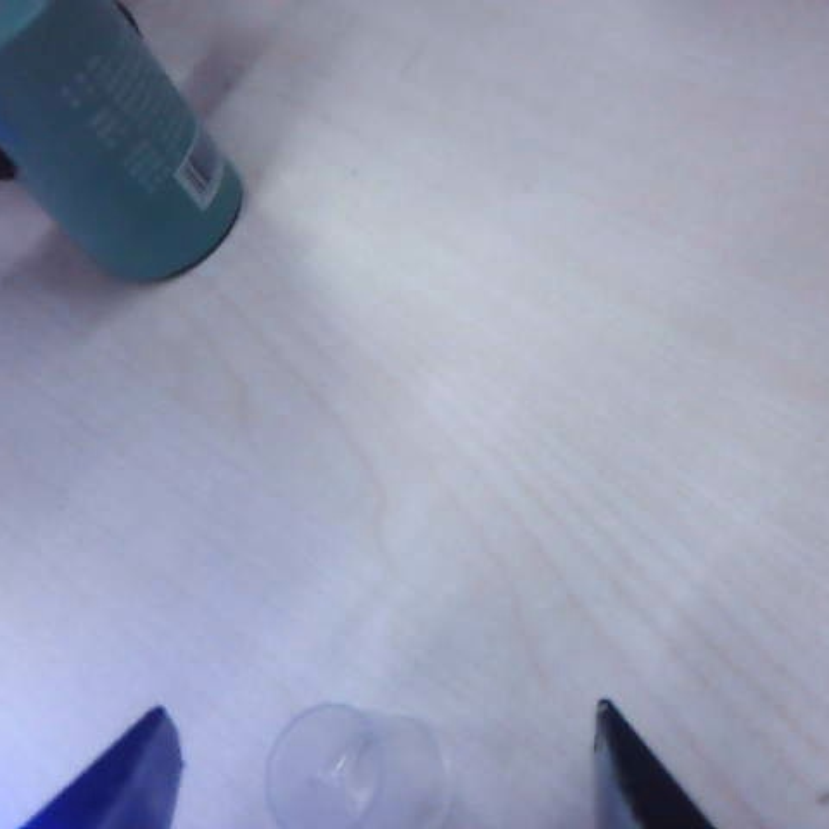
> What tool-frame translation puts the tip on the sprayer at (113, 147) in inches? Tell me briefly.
You'd move 2.9in to the left, 1.6in up and 4.6in forward.
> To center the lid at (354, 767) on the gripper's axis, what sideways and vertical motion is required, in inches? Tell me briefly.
Move 0.5in to the left and 1.9in down.
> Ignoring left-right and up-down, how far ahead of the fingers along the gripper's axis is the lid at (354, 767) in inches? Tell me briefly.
1.0in ahead.
